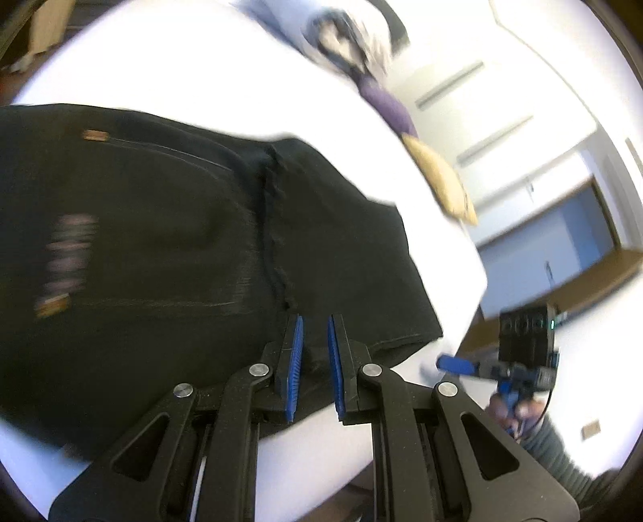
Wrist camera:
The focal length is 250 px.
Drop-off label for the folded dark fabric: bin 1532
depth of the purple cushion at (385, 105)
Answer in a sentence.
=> Seen from the camera, the purple cushion at (385, 105) lies at a depth of 1007 mm.
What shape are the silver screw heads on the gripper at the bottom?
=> The silver screw heads are round.
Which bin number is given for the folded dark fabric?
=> The folded dark fabric goes to bin 1532.
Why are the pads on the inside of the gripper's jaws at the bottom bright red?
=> They aren't red; the pads on those jaws are blue.
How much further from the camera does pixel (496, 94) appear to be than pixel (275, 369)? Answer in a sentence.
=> Pixel (496, 94) is farther from the camera than pixel (275, 369) by 1397 mm.
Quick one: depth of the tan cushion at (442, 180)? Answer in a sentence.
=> The distance from the camera to the tan cushion at (442, 180) comes out to 892 mm.
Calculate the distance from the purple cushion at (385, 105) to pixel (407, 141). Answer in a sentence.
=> The estimated distance from pixel (407, 141) to the purple cushion at (385, 105) is 219 mm.
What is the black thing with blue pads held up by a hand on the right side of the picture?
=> It is a hand-held gripper device with a small black box mounted on it.
